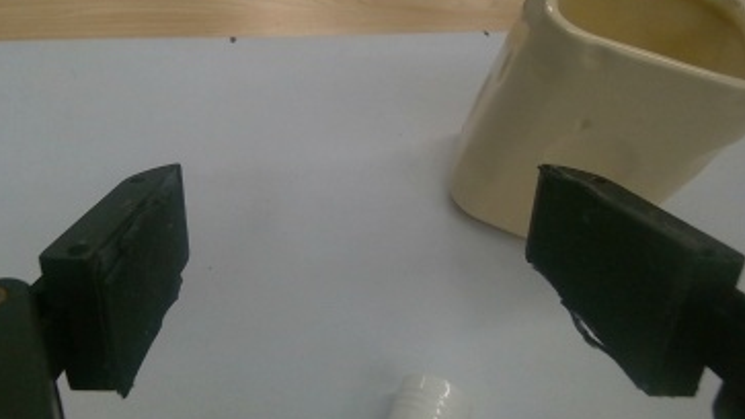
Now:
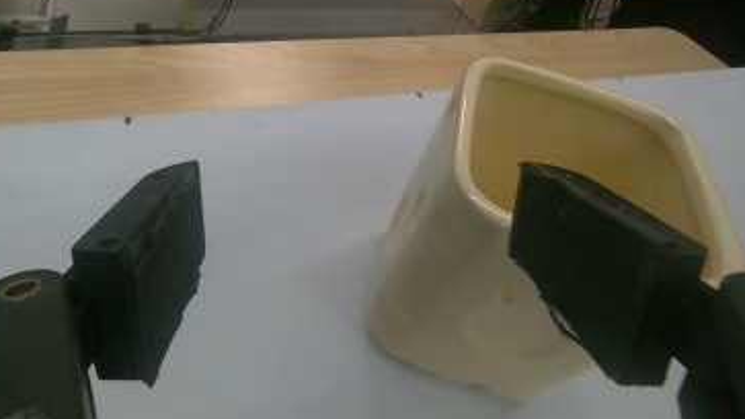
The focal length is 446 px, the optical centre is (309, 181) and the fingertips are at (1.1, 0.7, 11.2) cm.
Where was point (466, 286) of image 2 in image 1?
[551, 117]
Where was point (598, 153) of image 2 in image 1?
[664, 34]
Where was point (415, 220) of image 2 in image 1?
[502, 78]
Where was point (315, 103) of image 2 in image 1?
[390, 35]
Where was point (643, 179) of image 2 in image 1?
[705, 49]
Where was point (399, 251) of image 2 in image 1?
[483, 113]
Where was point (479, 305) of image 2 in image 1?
[560, 135]
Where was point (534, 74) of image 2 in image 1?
out of view
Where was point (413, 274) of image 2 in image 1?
[500, 121]
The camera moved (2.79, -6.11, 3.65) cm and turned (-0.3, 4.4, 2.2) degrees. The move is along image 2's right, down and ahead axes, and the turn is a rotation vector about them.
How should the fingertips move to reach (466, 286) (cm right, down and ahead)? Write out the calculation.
In image 1: (551, 117)
Lens distortion: small
Without the rotation = (551, 117) rotated by (0.3, -4.4, -2.2) degrees = (506, 109)
Disparity in y = 109 - 286 = -177 px
Pixels from centre = 109 - 181 = -72 px
Depth = (focal length · move down - pixels from centre · move ahead) / disparity = (446 · (-6.11) - (-72) · 3.65) / (-177) = (-2725.06 - (-262.8)) / (-177) = -2462.26 / (-177) = 13.9 cm
Right of the camera = (x - centre x) · depth / focal length = (466 - 309) · 13.9 / 446 = 4.9 cm
Down from the camera = (y - centre y) · depth / focal length = (286 - 181) · 13.9 / 446 = 3.3 cm
Offset = (right, down, depth) - fingertips = (4.9, 3.3, 13.9) - (1.1, 0.7, 11.2) = (3.8, 2.6, 2.7) cm
Between the fingers? no
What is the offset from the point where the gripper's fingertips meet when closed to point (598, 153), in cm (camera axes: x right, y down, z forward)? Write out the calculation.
In image 1: (664, 34)
Lens distortion: small
Without the rotation = (664, 34) rotated by (0.3, -4.4, -2.2) degrees = (606, 27)
Disparity in y = 27 - 153 = -126 px
Pixels from centre = 27 - 181 = -154 px
Depth = (focal length · move down - pixels from centre · move ahead) / disparity = (446 · (-6.11) - (-154) · 3.65) / (-126) = (-2725.06 - (-562.1)) / (-126) = -2162.96 / (-126) = 17.2 cm
Right of the camera = (x - centre x) · depth / focal length = (598 - 309) · 17.2 / 446 = 11.1 cm
Down from the camera = (y - centre y) · depth / focal length = (153 - 181) · 17.2 / 446 = -1.1 cm
Offset = (right, down, depth) - fingertips = (11.1, -1.1, 17.2) - (1.1, 0.7, 11.2) = (10.0, -1.8, 6.0) cm
Between the fingers? no
